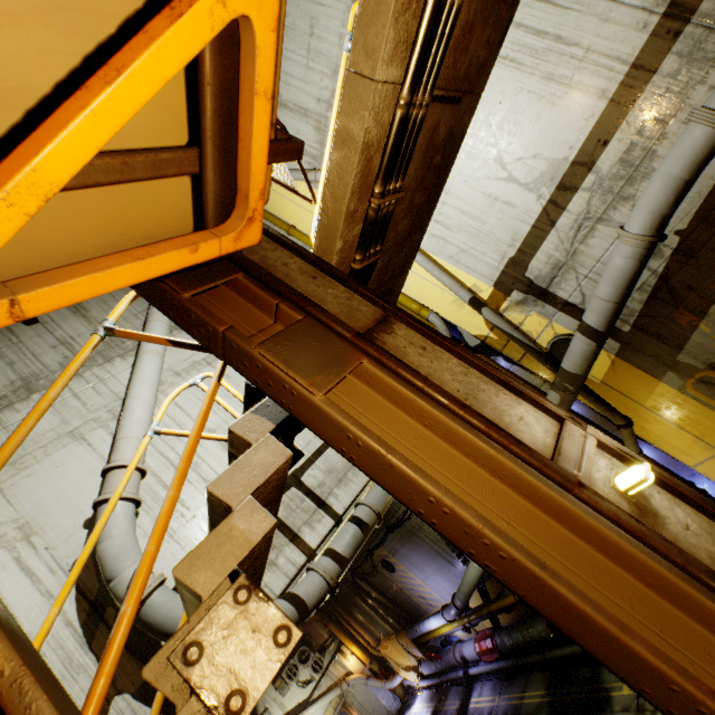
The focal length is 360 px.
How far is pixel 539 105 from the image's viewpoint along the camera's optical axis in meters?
6.22

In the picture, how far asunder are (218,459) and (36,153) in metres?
7.26

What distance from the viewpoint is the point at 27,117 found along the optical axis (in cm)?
125

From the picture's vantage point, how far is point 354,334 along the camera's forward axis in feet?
7.55

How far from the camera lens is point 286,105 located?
8.94 m

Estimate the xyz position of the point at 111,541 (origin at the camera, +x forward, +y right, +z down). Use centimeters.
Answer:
(501, -345, 257)

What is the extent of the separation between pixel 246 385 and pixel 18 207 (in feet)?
6.30

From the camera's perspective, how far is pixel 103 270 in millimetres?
1399

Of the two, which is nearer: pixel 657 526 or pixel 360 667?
pixel 657 526

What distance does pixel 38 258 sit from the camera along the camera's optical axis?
1513 mm

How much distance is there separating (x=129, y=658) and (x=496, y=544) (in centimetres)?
627

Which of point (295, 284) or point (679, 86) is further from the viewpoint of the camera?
point (679, 86)

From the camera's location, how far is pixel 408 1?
1980 mm

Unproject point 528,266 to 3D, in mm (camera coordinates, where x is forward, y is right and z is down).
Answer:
(7520, 3607, -1915)

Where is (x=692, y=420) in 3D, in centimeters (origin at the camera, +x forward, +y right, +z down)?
(715, 669, 126)

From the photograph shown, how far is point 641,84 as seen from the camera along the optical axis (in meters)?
5.43

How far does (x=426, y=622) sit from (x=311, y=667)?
8165 millimetres

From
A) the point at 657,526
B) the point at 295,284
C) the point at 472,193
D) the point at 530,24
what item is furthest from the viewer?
the point at 472,193

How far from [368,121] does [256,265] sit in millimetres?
1196

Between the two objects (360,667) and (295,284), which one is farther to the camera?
(360,667)

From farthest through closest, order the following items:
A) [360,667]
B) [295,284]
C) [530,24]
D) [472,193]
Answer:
[360,667], [472,193], [530,24], [295,284]

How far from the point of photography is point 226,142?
162 cm

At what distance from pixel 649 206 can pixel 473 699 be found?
1699 cm
